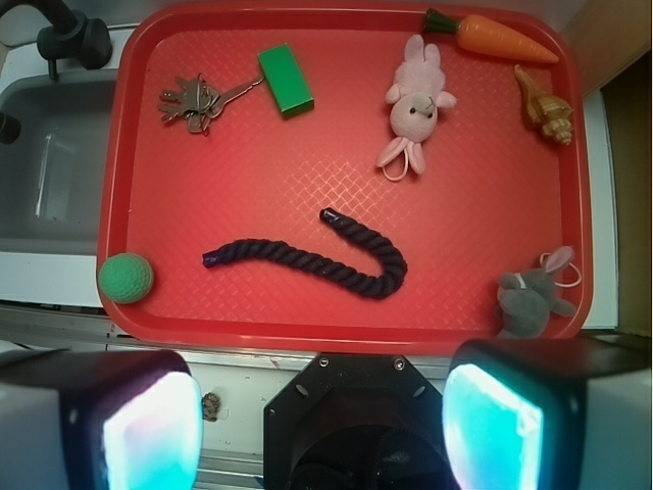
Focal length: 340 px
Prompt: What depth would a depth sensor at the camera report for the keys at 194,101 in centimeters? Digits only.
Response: 29

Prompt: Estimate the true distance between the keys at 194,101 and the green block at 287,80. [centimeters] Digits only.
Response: 9

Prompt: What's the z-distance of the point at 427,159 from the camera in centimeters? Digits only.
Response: 29

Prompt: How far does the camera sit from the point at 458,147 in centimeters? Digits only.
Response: 29

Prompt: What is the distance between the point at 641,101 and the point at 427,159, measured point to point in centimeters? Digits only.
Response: 20

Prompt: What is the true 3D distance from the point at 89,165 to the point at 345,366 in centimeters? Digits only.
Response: 30

